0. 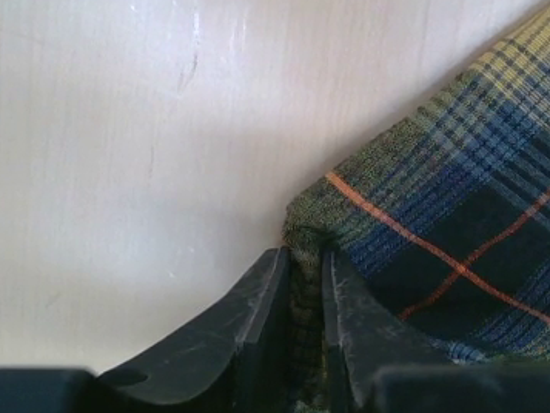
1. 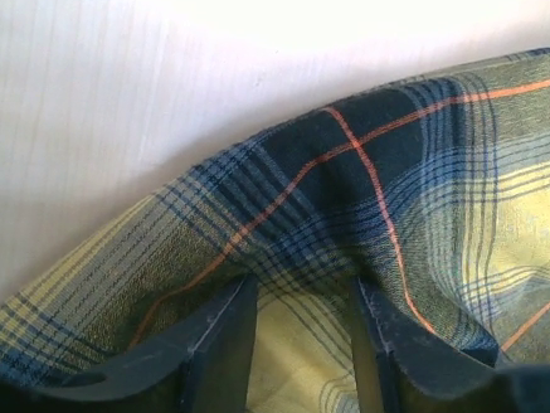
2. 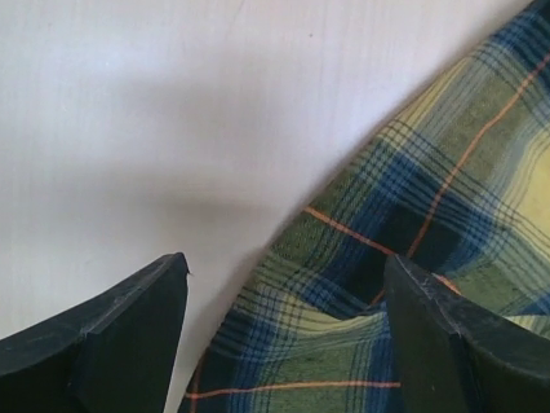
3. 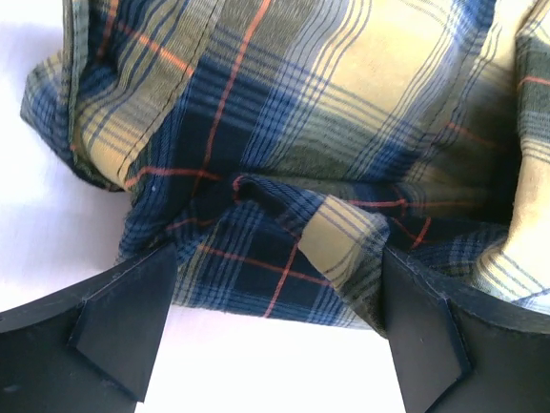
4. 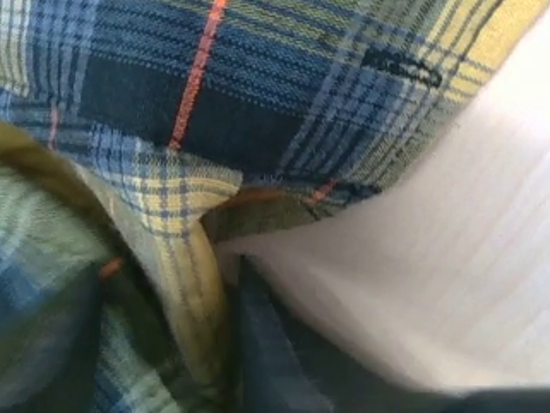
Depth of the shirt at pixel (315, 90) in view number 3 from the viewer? About 5.3 inches
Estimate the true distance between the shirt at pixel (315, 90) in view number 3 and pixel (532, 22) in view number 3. About 4.4 inches
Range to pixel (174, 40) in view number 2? About 7.2 inches
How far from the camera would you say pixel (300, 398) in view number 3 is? About 8.7 inches
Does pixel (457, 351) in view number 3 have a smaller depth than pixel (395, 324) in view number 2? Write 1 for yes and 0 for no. 1
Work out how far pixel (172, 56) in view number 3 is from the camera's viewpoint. About 4.4 inches
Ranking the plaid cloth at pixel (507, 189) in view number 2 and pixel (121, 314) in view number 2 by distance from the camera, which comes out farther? The plaid cloth at pixel (507, 189) in view number 2
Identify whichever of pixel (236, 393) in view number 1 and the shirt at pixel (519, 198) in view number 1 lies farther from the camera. The shirt at pixel (519, 198) in view number 1
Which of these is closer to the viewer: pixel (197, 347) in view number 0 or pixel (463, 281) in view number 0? Pixel (197, 347) in view number 0
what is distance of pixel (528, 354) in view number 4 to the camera About 5.8 inches
